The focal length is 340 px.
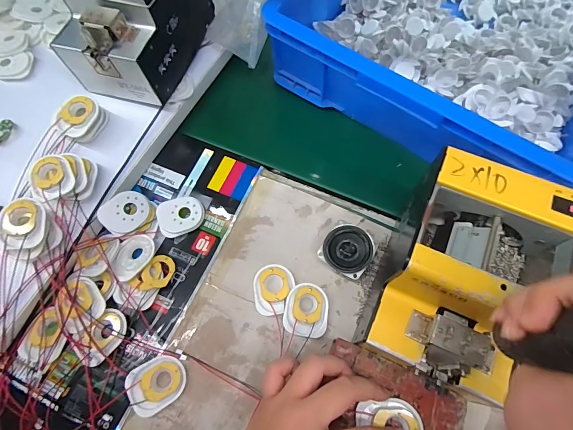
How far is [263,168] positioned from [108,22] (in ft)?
0.802

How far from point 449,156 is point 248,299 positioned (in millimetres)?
262

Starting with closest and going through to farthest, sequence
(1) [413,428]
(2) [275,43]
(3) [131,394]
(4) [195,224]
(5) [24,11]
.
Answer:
(1) [413,428] < (3) [131,394] < (4) [195,224] < (2) [275,43] < (5) [24,11]

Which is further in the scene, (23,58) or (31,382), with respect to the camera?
(23,58)

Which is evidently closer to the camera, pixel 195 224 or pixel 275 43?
pixel 195 224

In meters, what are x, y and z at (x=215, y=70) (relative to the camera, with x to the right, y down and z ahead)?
(-0.106, -0.217, 0.512)

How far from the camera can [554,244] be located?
11.50 inches

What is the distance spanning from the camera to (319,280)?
40.8 centimetres

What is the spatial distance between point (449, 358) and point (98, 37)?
0.496 metres

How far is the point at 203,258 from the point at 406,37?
44.5 cm

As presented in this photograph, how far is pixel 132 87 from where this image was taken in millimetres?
443

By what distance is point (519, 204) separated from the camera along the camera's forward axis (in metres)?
0.282

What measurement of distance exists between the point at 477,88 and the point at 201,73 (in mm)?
366

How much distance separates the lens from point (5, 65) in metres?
0.490

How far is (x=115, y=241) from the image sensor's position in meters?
0.414

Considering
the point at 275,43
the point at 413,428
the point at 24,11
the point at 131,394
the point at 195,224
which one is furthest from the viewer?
the point at 24,11

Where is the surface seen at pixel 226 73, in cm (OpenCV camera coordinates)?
(-9.3, -21.9, 52.7)

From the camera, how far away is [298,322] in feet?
1.234

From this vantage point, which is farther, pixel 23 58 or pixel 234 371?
pixel 23 58

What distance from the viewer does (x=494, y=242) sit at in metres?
0.285

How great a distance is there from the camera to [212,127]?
1.810 feet

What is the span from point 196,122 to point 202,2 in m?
0.164

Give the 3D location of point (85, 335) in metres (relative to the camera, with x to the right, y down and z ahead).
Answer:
(-0.220, 0.132, 0.373)
